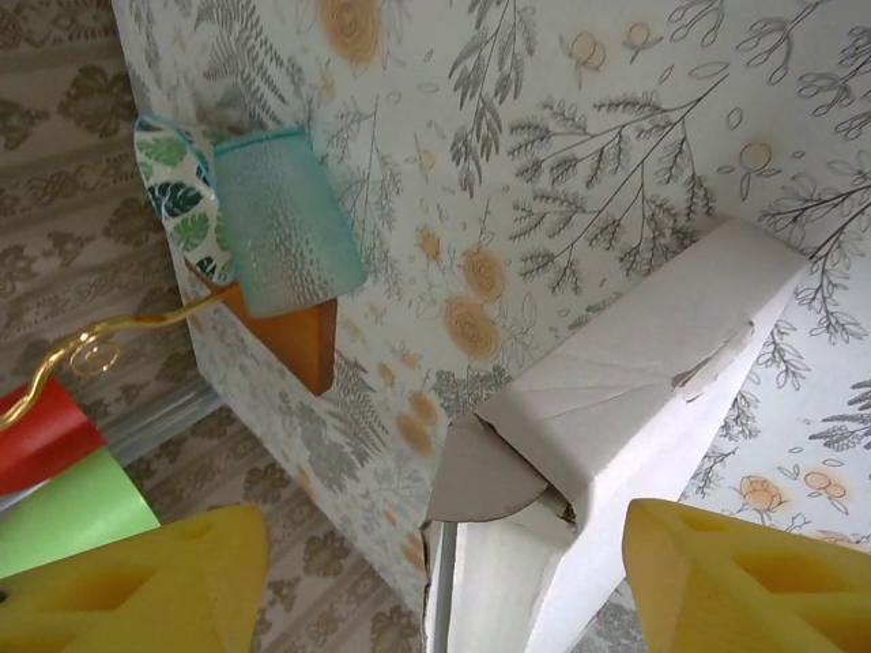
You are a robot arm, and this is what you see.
Input: Across and up/down, how far is the paper box near (615,415) from where the TCP is pointing?
A) right: 4 centimeters, up: 0 centimeters B) left: 4 centimeters, up: 0 centimeters
Output: A
Input: How far should I advance the hand so its fingertips are level with the paper box near (615,415)? Roughly is fine.
Output: 3 centimeters.
Input: Does the ray from the fingers go within 5 centimeters of the teal textured cup near (297,261)?
A) Yes B) No
Output: B
Input: To center the gripper on the leaf-pattern bowl near (173,153), go left or right?
A) left B) right
Output: A
Input: How far forward, along the gripper's axis, is the leaf-pattern bowl near (173,153) from the tips of the jaws?
A) 23 centimeters B) 51 centimeters C) 34 centimeters D) 15 centimeters
Output: C
